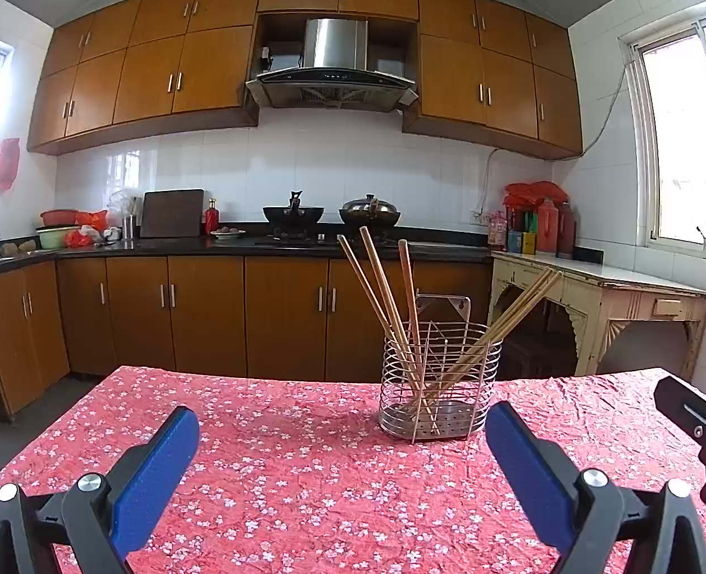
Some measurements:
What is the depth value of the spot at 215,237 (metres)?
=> Around 1.76 m.
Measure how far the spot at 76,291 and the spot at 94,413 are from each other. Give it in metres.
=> Around 1.49 m.
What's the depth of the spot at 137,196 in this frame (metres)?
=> Around 1.81 m.
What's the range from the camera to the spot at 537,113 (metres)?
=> Around 1.61 m.
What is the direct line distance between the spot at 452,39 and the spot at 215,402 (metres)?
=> Around 2.00 m.
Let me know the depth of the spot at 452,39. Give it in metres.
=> Around 1.49 m.
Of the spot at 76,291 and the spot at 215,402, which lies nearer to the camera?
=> The spot at 215,402.
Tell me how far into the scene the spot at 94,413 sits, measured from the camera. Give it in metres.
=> Around 0.34 m.
